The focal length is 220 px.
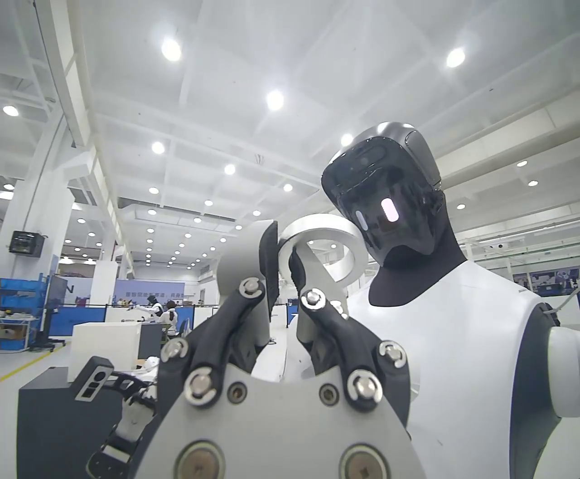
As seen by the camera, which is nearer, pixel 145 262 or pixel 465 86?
pixel 465 86

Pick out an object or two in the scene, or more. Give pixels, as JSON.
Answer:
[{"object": "big white ring", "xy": [330, 229]}]

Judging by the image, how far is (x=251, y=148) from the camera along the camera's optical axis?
500.7 cm

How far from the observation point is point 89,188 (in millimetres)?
5341

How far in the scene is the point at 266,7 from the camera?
2.828 m

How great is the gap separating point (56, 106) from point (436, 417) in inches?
256.48

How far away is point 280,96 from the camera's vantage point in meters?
3.957

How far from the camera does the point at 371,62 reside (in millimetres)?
3436

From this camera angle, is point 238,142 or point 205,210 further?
point 205,210

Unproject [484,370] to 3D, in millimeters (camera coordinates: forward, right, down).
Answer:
(193, 196, 124)

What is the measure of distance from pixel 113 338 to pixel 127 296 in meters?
6.794

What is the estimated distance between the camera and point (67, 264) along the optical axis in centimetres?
662.7

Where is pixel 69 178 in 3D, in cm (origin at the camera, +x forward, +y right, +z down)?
(460.2, -483.1, -144.2)

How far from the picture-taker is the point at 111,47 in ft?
10.367

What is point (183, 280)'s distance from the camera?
25.370 ft

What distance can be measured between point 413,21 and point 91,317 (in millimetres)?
8429

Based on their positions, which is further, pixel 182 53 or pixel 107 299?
pixel 107 299

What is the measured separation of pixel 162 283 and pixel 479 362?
8.283 meters
